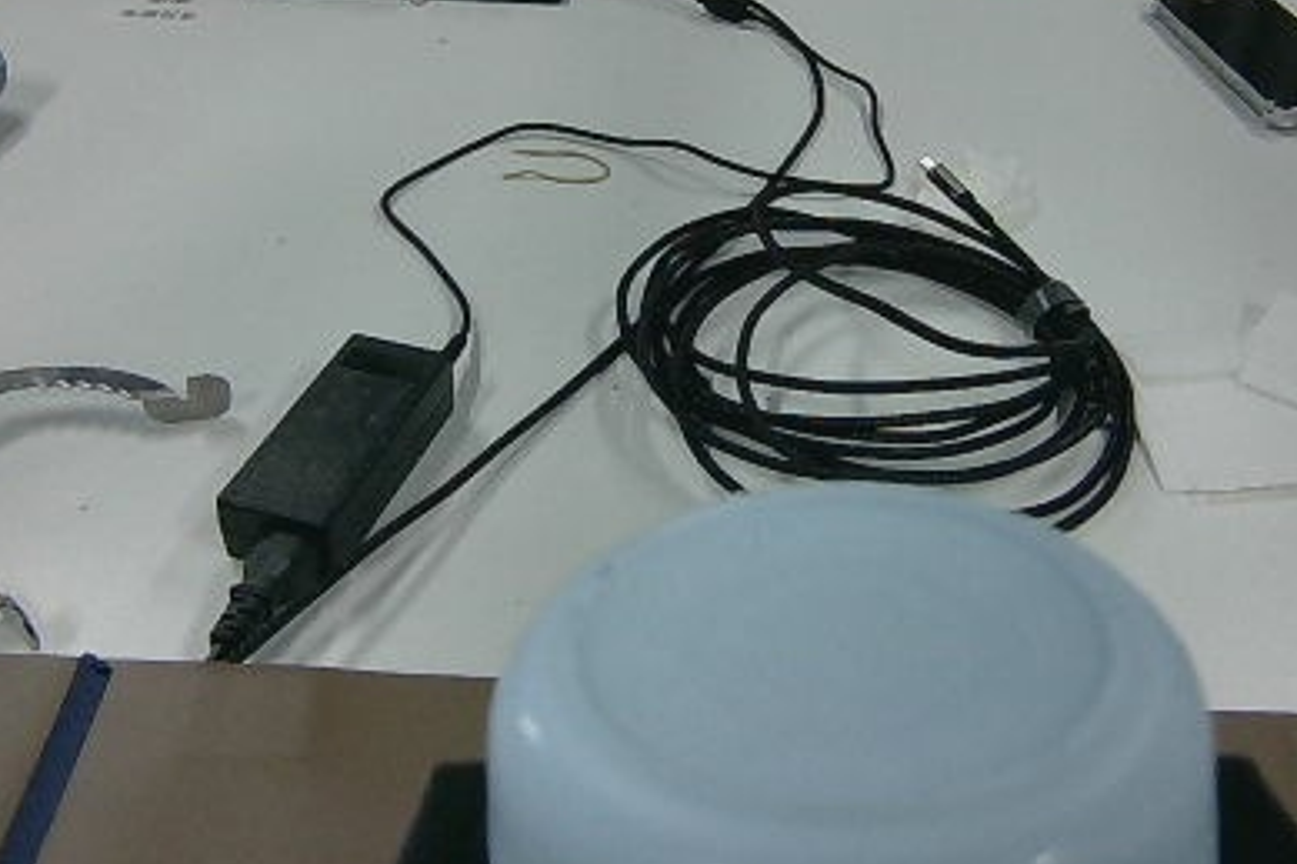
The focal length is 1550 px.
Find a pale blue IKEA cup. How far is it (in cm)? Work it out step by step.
Position in the image: (855, 765)
Edge pixels: (488, 780), (1215, 780)
Size in the image = 1215 - 488 = 727 px
Actual size ≈ 5.6 cm
Depth = focal length · actual size / size in the image = 1550 · 5.6 / 727 = 11.9 cm
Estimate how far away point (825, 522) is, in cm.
14.2
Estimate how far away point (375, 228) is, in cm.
75.5
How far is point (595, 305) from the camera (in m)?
0.709
